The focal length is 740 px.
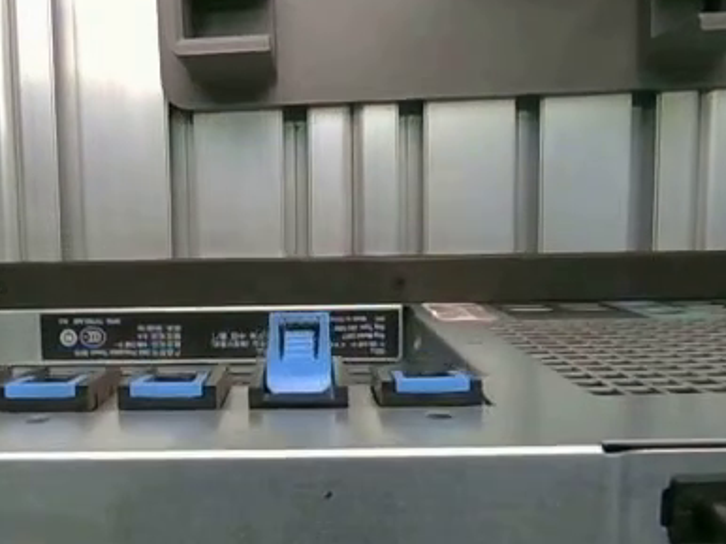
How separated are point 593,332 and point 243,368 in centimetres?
11.2

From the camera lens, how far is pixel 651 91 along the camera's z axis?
0.265 metres

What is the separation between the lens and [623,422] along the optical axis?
106mm

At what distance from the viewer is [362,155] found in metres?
0.259

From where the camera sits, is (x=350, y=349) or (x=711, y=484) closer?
(x=711, y=484)

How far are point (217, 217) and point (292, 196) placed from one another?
27 millimetres

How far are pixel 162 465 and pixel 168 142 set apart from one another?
0.589ft

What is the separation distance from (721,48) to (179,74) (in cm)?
17.1

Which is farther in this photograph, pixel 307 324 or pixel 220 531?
pixel 307 324

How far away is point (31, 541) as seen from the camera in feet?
0.295

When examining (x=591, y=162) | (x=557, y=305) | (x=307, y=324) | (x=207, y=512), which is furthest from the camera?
(x=591, y=162)

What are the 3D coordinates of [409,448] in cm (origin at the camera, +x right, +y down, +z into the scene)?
(0.6, 2.2, 9.4)

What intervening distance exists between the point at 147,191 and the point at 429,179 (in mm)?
98

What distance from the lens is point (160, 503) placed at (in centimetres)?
9.1

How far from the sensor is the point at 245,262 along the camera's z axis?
244 mm

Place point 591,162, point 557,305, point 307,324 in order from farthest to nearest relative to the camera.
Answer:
point 591,162, point 557,305, point 307,324

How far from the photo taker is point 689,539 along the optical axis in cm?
9.8

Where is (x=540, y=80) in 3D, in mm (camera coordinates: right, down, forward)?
(59, -64, 257)

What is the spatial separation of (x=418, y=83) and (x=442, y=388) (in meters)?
0.161

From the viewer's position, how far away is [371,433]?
0.328 ft

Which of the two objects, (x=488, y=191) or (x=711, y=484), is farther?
(x=488, y=191)

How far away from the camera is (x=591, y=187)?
0.265 meters

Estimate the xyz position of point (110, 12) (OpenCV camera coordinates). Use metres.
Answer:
(-0.087, -0.089, 0.248)
